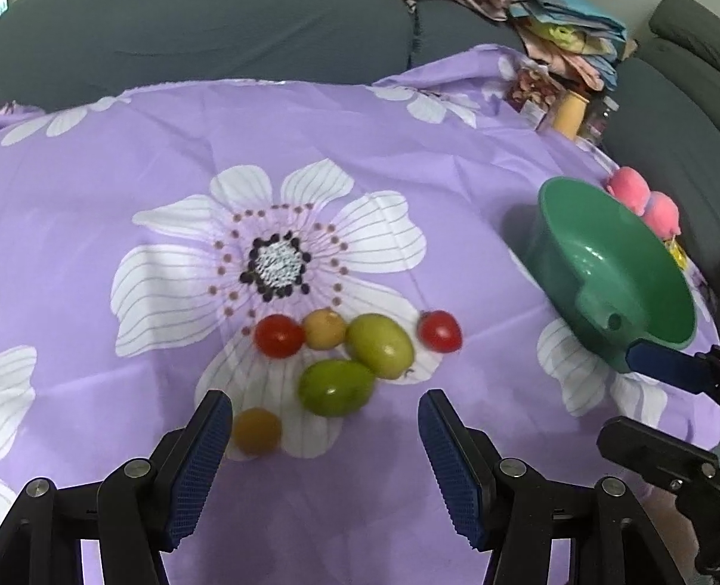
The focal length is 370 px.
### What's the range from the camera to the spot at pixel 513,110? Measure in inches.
Around 22.8 inches.

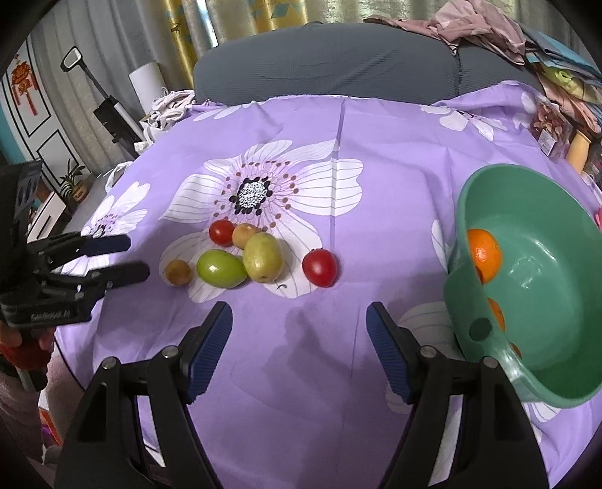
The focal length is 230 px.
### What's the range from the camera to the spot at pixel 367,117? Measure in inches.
Around 13.9 inches.

